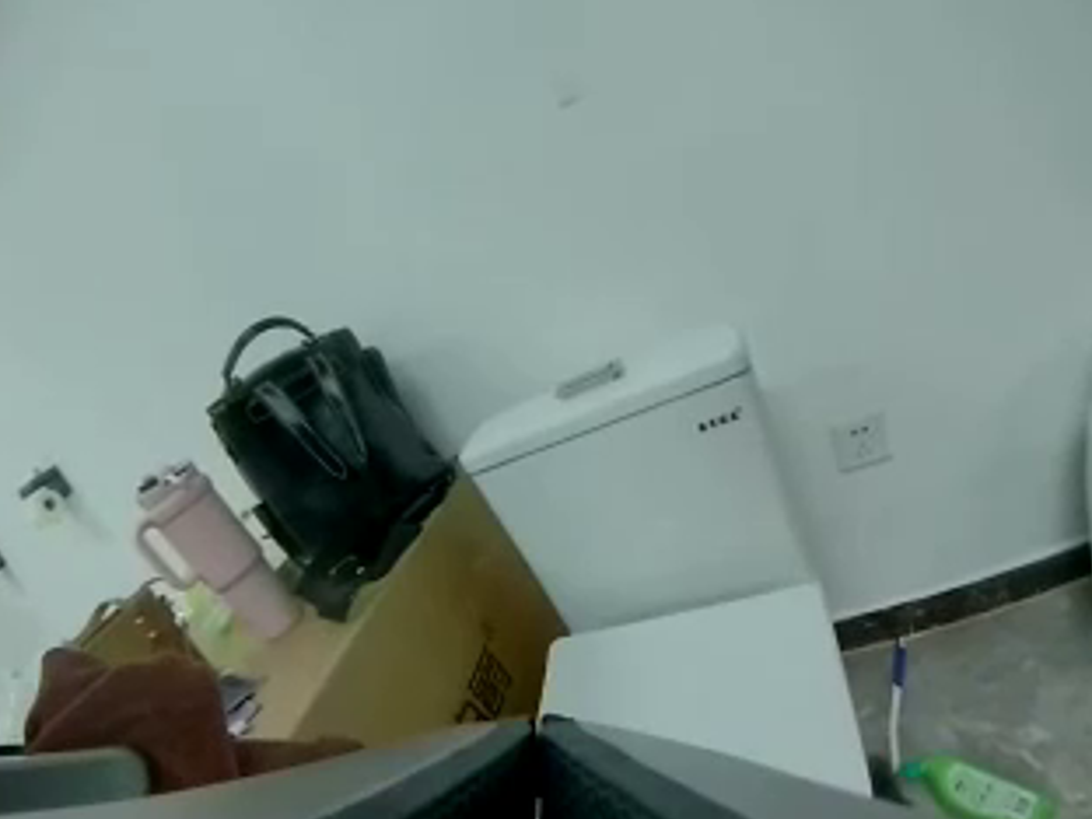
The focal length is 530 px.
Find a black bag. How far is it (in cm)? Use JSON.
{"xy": [320, 439], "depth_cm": 65.6}
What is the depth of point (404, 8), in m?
0.581
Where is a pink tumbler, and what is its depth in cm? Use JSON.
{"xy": [180, 512], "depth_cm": 56.7}
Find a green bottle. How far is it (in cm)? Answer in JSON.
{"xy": [981, 799], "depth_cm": 53.5}
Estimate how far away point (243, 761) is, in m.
0.190
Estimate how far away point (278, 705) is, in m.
0.487
